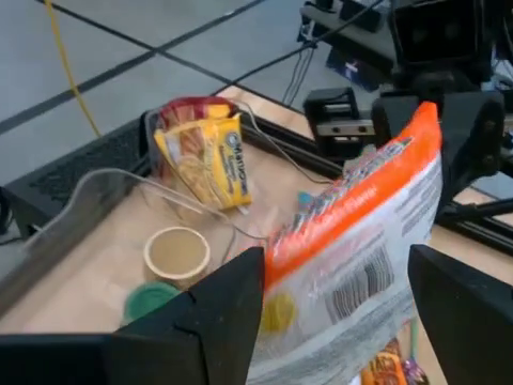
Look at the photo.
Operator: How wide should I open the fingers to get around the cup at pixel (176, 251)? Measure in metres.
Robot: 0.059
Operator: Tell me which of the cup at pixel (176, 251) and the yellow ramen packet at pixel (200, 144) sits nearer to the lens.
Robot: cup
